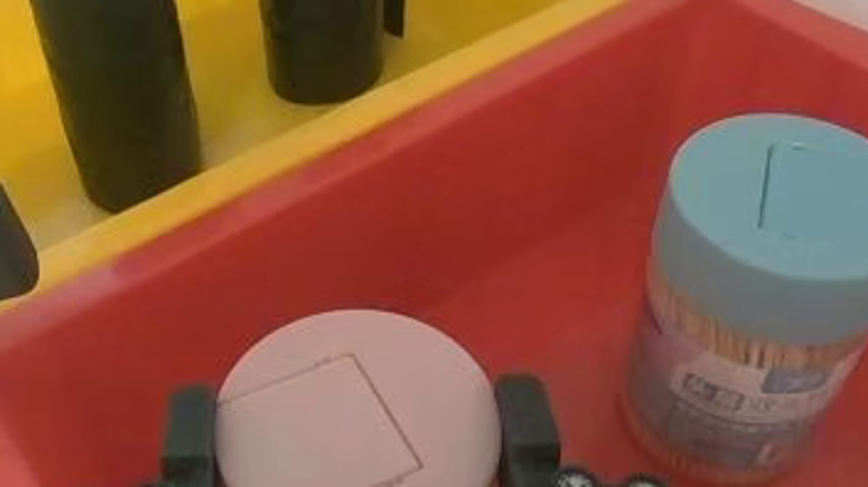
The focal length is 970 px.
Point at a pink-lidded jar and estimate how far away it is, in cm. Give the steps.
Location: (340, 475)
Edge pixels: (220, 463), (497, 463)
Span in pixels = 497 - 220 = 277 px
Actual span ≈ 4.5 cm
Distance from the camera = focal length × actual span / span in pixels = 970 × 4.5 / 277 = 15.8 cm
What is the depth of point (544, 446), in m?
0.155
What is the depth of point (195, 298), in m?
0.219
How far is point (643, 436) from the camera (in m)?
0.241
